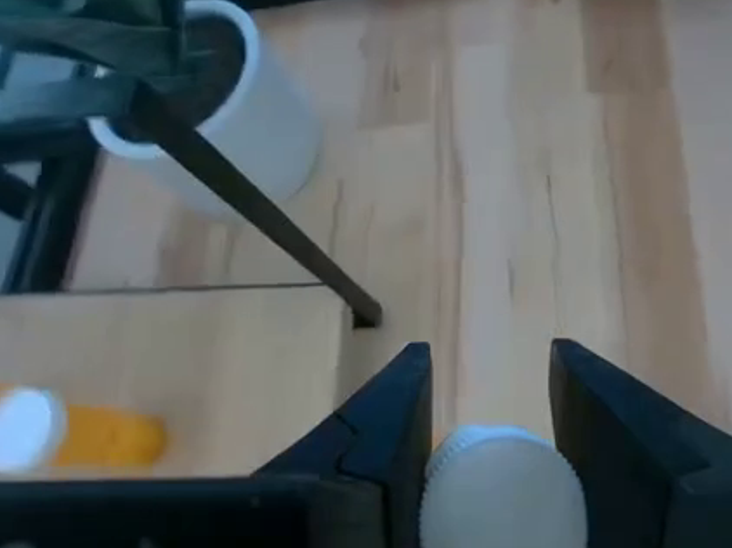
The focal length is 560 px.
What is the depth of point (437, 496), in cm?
7.7
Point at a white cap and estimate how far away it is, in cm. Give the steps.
Location: (505, 522)
Endpoints: (424, 502), (583, 502)
Apparent size = 583 - 424 = 159 px
Real size ≈ 2.2 cm
Distance = focal length × real size / apparent size = 560 × 2.2 / 159 = 7.7 cm
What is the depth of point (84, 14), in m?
0.208
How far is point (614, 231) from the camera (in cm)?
27.0
